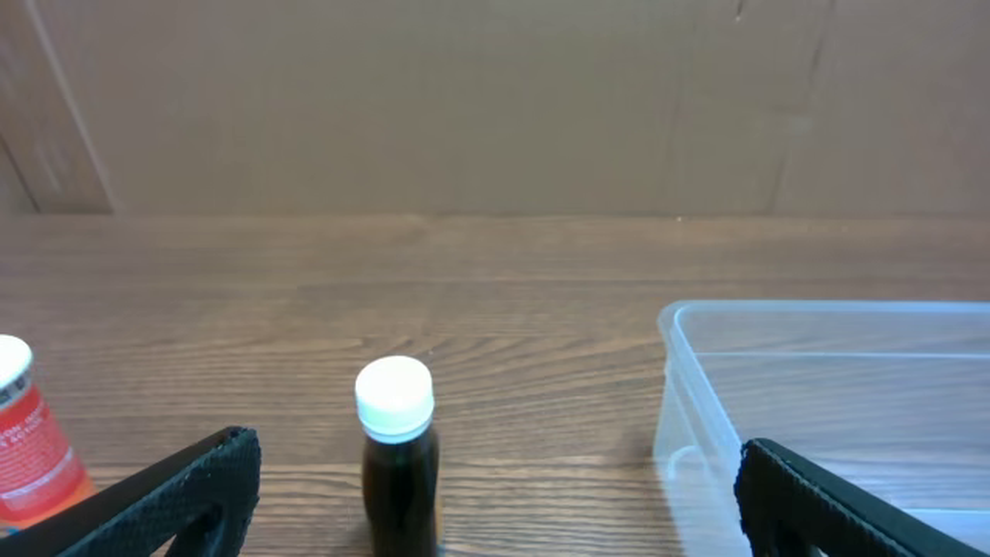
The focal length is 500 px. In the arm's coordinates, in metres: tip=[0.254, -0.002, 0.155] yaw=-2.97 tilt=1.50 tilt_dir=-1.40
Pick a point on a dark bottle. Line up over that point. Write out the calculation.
Dark bottle: pixel (393, 386)
Spot straight below the gripper: below the picture
Offset right in the picture ≈ -0.037 m
Offset up in the picture ≈ 0.080 m
Picture right, in the arm's axes = (cos(yaw), sin(yaw)) = (cos(-2.97), sin(-2.97)) = (-0.985, -0.171)
Picture up, in the arm's axes = (-sin(yaw), cos(yaw)) = (0.171, -0.985)
Move = offset right × picture right + offset up × picture up = -0.037 × (-0.985, -0.171) + 0.080 × (0.171, -0.985) = (0.050, -0.072) m
New position = tip + move = (0.254, -0.002) + (0.050, -0.072) = (0.304, -0.074) m
Length of the move = √(0.050² + (-0.072)²) = 0.088 m
Lined up before moving (within 0.02 m)? 0.088 ≥ 0.02, so no
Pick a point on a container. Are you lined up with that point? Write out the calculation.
Container: pixel (851, 379)
Spot straight below the gripper: below the picture
Offset right in the picture ≈ 0.209 m
Offset up in the picture ≈ 0.156 m
Picture right, in the arm's axes = (cos(yaw), sin(yaw)) = (cos(-2.97), sin(-2.97)) = (-0.985, -0.171)
Picture up, in the arm's axes = (-sin(yaw), cos(yaw)) = (0.171, -0.985)
Move = offset right × picture right + offset up × picture up = 0.209 × (-0.985, -0.171) + 0.156 × (0.171, -0.985) = (-0.179, -0.189) m
New position = tip + move = (0.254, -0.002) + (-0.179, -0.189) = (0.075, -0.191) m
Length of the move = √((-0.179)² + (-0.189)²) = 0.260 m
Lined up (within 0.02 m)? 0.260 ≥ 0.02, so no
